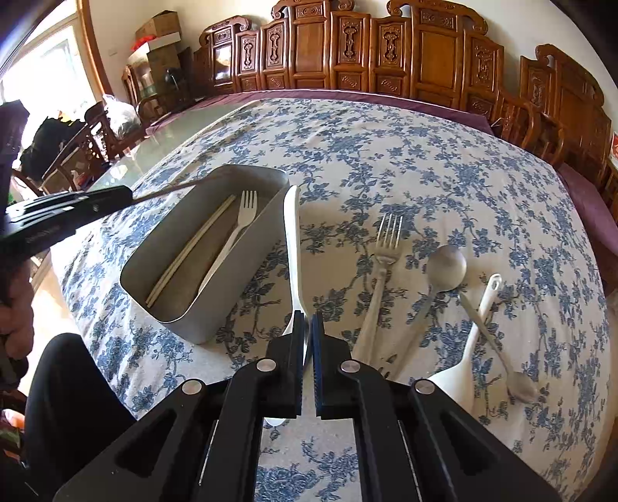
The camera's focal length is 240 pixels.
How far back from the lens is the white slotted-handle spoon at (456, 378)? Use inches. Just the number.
5.5
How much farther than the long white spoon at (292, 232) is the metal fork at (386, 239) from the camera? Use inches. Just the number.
4.0
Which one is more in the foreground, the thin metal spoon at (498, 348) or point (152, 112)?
thin metal spoon at (498, 348)
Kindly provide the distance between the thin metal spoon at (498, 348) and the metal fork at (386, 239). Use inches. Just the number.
6.7
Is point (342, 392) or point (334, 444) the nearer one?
point (342, 392)
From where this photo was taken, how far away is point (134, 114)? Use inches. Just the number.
47.6
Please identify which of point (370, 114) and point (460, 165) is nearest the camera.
point (460, 165)
